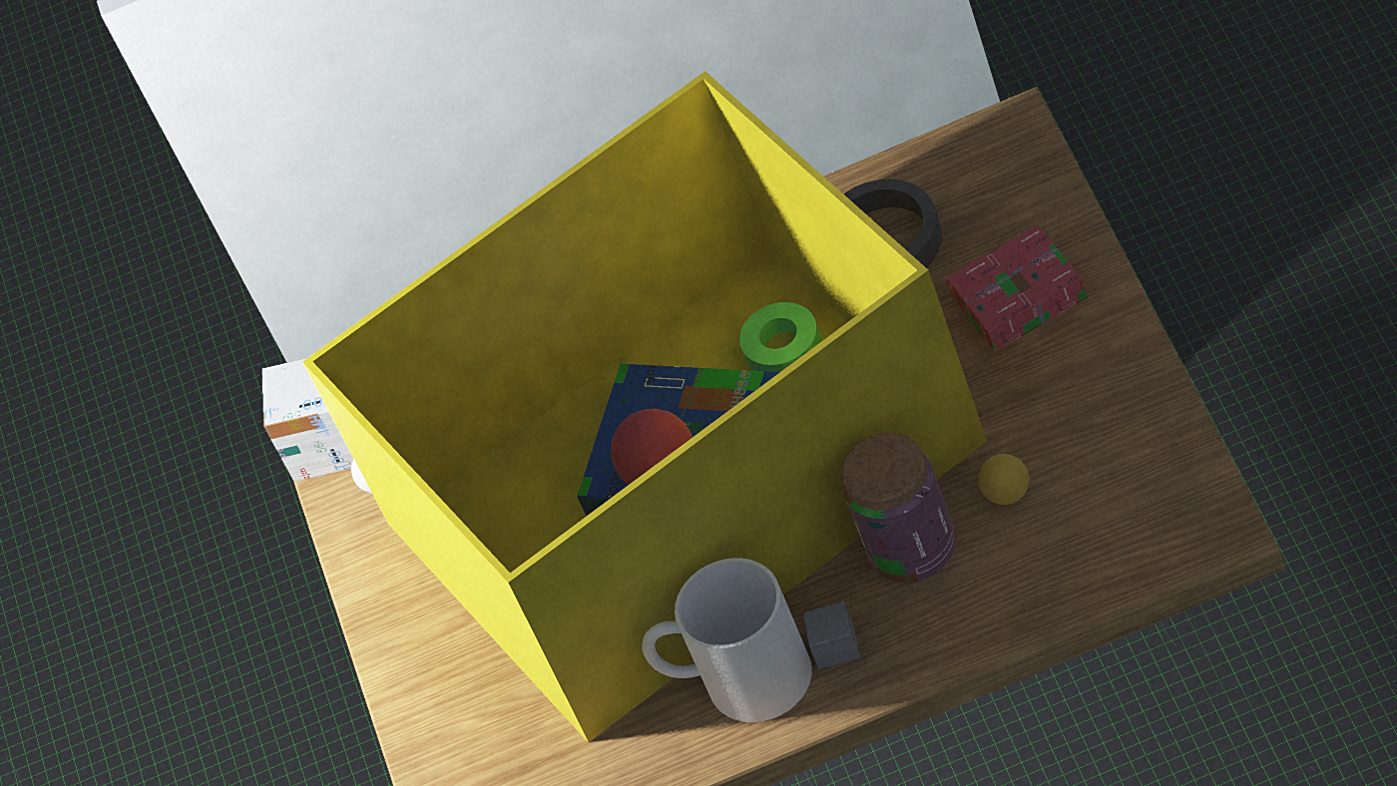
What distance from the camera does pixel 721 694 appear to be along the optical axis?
3365 mm

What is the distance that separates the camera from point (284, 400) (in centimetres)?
360.2

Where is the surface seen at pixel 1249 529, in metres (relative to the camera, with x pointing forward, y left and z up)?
(3.375, -0.424, -0.105)

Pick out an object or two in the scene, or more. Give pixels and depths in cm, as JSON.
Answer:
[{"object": "cube", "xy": [831, 635], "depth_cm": 337.3}, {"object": "mug", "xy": [737, 640], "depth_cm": 343.0}]

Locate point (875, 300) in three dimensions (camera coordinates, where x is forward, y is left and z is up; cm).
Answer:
(348.5, -14.1, 7.3)

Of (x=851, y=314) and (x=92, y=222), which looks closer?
(x=851, y=314)

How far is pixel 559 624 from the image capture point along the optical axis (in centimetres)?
330.8

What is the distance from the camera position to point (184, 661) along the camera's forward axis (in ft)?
15.603

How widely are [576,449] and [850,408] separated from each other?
31.5 cm

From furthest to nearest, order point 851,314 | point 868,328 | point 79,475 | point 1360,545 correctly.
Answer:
point 79,475 > point 1360,545 > point 851,314 > point 868,328

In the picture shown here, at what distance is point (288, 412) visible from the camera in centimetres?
359.3

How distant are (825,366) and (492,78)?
0.769 m

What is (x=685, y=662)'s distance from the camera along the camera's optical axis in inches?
134.89

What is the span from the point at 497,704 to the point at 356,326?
1.042 ft

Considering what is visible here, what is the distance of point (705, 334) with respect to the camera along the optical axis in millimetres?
3630

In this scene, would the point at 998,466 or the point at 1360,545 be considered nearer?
the point at 998,466

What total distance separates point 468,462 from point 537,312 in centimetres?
14.6

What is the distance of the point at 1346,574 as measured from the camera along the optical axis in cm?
444.0
